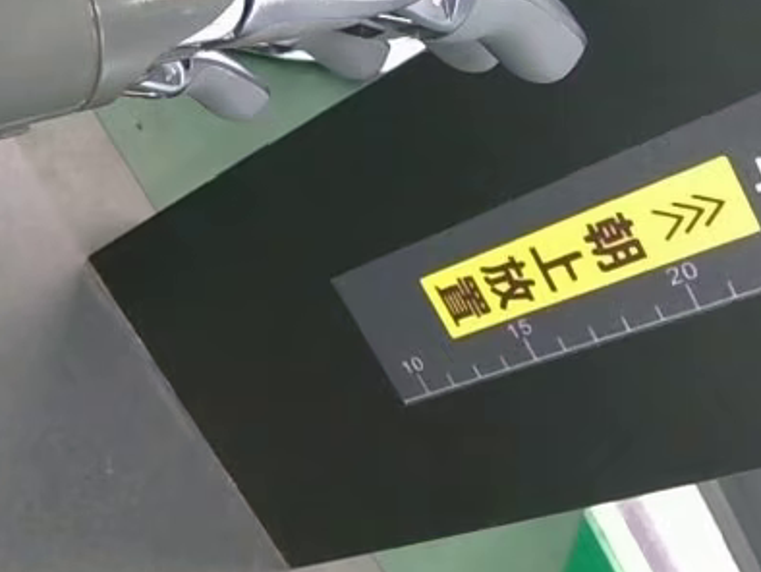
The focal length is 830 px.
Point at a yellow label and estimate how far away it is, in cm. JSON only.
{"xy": [684, 215], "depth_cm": 18.8}
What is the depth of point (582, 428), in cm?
22.0
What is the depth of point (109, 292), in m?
0.276
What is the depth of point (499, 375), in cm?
22.5
